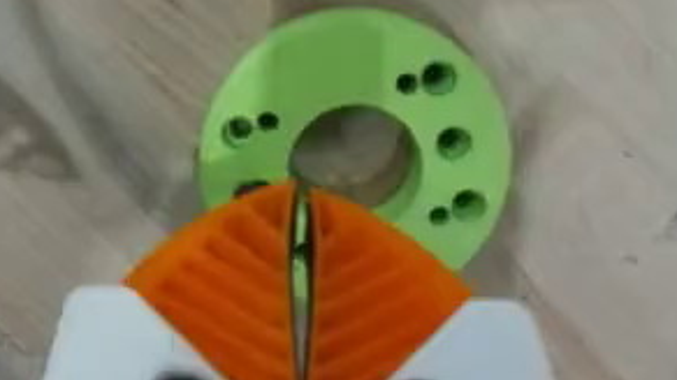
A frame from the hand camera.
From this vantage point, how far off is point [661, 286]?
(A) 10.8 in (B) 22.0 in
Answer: A
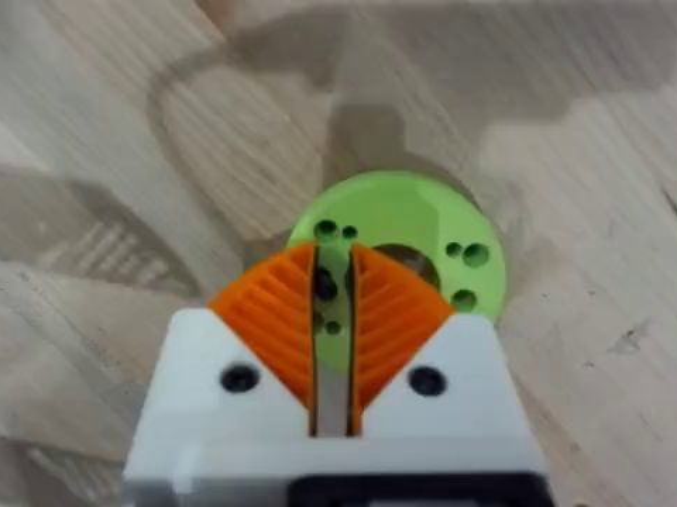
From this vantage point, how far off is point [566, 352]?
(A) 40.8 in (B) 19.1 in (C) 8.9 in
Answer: C
